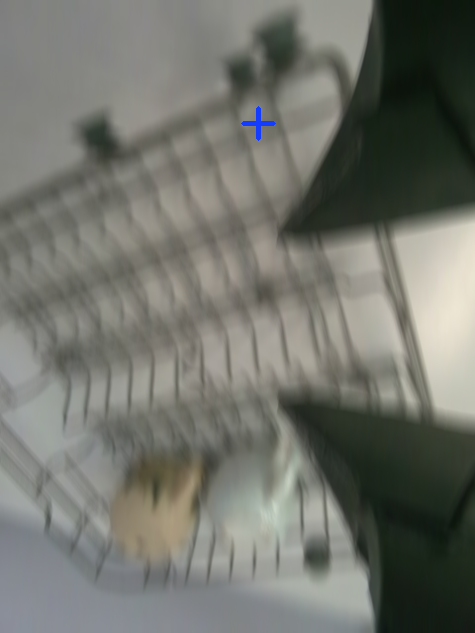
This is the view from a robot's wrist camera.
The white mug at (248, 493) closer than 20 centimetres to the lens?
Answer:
no
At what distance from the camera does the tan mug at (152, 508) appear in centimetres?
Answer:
41.6 centimetres
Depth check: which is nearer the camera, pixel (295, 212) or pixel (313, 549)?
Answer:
pixel (295, 212)
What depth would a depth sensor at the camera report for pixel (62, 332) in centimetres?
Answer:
41.6 centimetres
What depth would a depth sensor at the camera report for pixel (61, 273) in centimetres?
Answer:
38.0 centimetres
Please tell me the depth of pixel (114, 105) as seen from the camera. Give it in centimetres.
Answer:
30.5 centimetres
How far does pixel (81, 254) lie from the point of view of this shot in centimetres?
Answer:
36.8 centimetres
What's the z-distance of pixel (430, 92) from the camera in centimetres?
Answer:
5.7 centimetres
